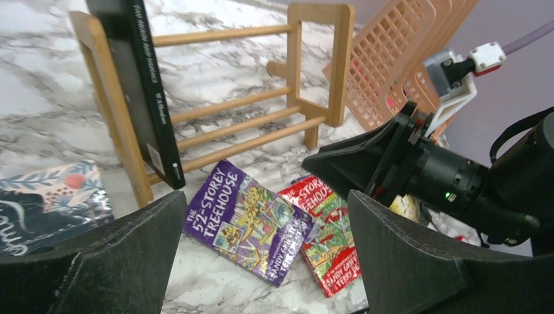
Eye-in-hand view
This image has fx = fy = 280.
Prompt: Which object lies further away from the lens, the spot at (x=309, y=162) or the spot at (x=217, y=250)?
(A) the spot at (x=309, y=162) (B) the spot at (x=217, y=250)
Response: B

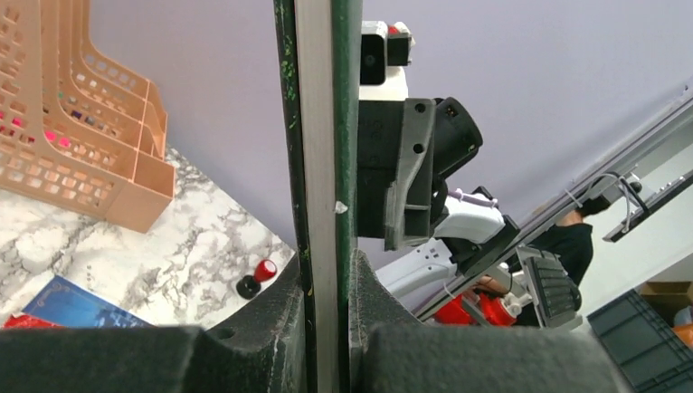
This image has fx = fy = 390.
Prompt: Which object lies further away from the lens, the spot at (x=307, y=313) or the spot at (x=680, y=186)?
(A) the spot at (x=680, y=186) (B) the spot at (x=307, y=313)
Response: A

